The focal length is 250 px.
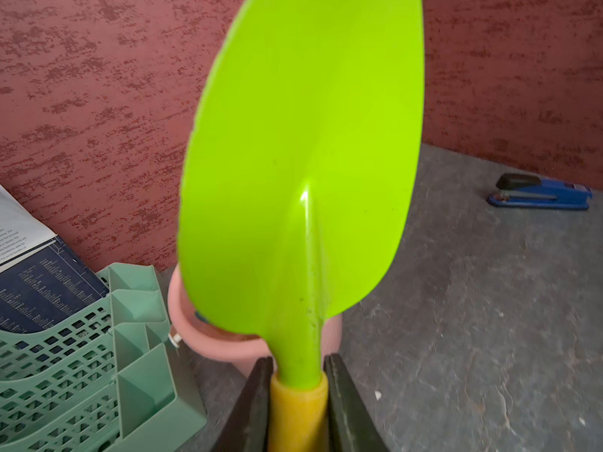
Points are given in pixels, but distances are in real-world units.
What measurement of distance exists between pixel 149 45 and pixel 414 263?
0.595 metres

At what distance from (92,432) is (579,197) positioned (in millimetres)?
879

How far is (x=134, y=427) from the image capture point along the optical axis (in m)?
0.303

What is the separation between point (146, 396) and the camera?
14.40 inches

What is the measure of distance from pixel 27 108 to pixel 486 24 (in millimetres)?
875

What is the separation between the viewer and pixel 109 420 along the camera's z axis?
352 mm

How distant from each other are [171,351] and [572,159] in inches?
33.41

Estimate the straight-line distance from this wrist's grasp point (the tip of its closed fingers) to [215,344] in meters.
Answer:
0.162

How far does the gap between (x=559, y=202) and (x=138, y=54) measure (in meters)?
0.818

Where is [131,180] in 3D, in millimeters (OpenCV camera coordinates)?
(-337, -85, 498)

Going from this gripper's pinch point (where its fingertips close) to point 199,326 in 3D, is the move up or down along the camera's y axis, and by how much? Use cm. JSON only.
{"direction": "down", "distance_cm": 5.1}

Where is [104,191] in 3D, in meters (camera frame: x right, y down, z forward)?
(-0.376, -0.062, 0.478)

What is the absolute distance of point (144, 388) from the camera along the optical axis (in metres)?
0.363

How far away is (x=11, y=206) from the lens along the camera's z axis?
14.58 inches

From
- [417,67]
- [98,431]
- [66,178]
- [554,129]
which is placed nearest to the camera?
[417,67]

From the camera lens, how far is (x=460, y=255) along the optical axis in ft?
1.548

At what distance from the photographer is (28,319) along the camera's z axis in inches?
15.82

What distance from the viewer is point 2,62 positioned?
0.346 metres

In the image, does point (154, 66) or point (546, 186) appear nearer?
point (154, 66)

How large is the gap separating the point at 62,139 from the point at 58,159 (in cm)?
3.3

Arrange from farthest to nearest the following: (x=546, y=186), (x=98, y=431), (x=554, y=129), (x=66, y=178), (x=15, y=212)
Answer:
(x=554, y=129)
(x=546, y=186)
(x=66, y=178)
(x=15, y=212)
(x=98, y=431)

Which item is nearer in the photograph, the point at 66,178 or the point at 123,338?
the point at 123,338

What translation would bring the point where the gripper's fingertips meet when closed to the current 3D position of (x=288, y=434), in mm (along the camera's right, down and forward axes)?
(-2, 4, -25)

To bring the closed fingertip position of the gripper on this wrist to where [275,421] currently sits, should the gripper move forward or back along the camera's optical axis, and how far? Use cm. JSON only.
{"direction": "back", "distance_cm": 2.4}

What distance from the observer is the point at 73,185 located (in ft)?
1.466

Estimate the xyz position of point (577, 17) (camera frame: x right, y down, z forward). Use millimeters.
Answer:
(491, -348, 456)

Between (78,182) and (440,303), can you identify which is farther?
(78,182)
